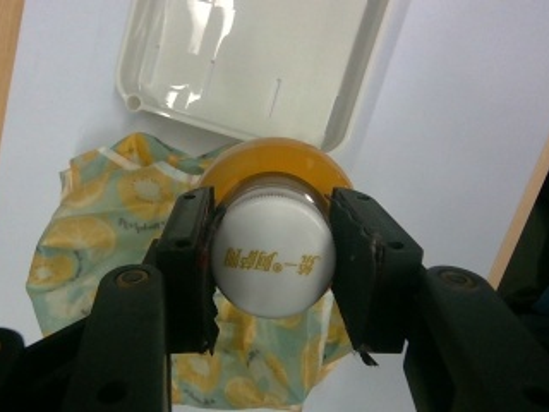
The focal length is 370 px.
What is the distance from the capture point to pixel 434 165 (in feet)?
1.131

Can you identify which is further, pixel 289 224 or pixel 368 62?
pixel 368 62

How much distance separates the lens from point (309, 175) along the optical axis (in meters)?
0.121

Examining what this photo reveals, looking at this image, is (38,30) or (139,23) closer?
(139,23)

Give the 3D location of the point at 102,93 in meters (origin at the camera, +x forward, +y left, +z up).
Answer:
(0.346, 0.168, 0.109)

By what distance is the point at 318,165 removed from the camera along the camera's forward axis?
124 mm

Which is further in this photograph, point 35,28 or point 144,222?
point 35,28

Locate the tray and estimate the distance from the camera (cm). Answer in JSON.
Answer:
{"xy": [134, 59], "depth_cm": 31.9}

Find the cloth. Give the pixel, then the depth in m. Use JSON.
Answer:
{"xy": [88, 232], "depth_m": 0.255}

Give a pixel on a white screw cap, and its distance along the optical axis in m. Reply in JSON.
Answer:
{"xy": [270, 258], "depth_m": 0.092}

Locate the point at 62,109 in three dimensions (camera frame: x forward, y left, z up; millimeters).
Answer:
(350, 211, 96)

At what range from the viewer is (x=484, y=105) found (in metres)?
0.336

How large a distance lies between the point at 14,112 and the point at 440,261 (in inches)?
17.31

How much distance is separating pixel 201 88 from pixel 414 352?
1.023ft

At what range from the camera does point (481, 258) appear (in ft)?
1.161

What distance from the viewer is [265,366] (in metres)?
0.291

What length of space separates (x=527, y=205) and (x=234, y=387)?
301mm

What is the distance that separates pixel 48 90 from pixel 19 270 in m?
0.194

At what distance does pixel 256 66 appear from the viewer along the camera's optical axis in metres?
0.335

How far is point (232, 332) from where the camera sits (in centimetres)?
32.1
